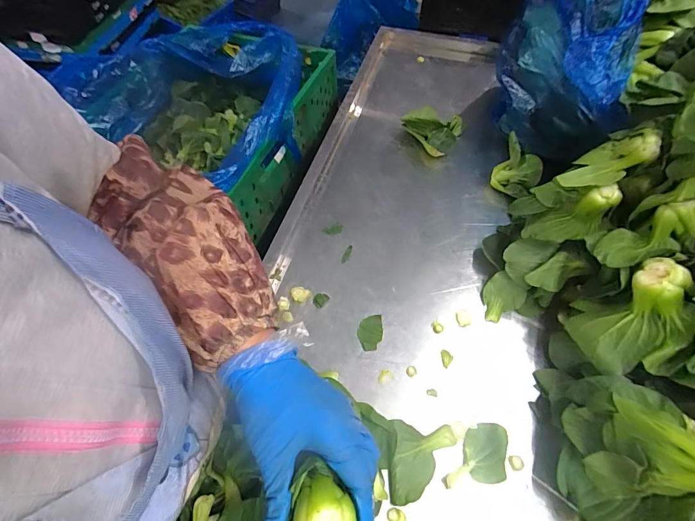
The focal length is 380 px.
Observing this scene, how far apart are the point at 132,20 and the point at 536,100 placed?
5.986 ft

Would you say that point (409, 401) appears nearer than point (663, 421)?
No

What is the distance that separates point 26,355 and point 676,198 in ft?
1.64

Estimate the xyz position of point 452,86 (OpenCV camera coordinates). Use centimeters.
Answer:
(20.2, -33.6, 73.7)

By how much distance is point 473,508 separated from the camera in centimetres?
37.8

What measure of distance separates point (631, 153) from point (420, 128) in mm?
313

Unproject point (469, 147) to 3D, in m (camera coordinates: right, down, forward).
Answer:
(0.206, -0.190, 0.646)

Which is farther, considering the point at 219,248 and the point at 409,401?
the point at 409,401

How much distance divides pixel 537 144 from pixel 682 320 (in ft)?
1.19

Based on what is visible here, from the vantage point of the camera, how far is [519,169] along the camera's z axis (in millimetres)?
548

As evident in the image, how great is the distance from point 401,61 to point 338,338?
2.017 feet

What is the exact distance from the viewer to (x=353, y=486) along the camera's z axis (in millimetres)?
235

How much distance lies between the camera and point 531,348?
45.9cm

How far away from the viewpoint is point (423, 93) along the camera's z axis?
738 mm

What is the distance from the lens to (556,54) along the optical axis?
0.50 m

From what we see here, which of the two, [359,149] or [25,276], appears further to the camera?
[359,149]

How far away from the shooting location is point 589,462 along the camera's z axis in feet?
1.11

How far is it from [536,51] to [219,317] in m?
0.55

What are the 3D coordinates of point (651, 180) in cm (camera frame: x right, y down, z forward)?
(32.0, -8.4, 40.2)

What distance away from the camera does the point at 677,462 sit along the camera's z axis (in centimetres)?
28.5

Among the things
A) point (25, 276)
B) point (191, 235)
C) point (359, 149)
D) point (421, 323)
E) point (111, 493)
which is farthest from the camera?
point (359, 149)

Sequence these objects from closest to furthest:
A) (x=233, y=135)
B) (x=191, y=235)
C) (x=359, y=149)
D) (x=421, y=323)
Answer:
1. (x=191, y=235)
2. (x=421, y=323)
3. (x=359, y=149)
4. (x=233, y=135)

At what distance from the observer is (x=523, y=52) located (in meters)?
0.55
